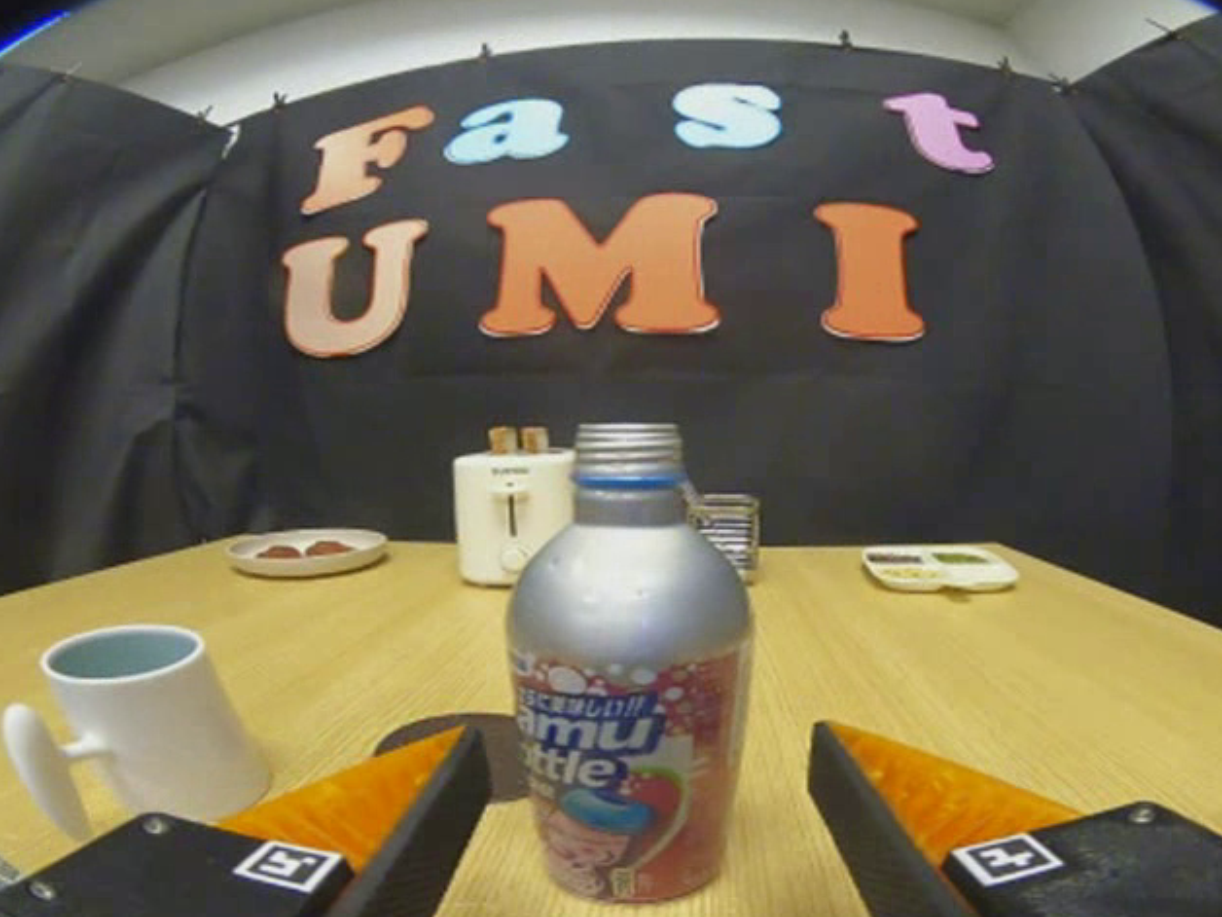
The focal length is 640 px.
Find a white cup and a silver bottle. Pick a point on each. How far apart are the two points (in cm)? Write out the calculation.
White cup: pixel (144, 723), depth ≈ 18.2 cm
Silver bottle: pixel (629, 668), depth ≈ 14.9 cm
Offset in the image plane ≈ 19.5 cm
Depth offset = 18.2 - 14.9 = 3.3 cm
Total distance = √(offset in the image plane² + depth offset²) = √(19.5² + 3.3²) = 19.8 cm
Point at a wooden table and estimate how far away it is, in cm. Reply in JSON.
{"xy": [1117, 668], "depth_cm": 32.5}
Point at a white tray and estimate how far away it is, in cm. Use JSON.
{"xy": [938, 571], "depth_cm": 59.0}
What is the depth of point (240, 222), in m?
0.91
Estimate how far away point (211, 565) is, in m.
0.72
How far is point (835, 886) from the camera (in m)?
0.18
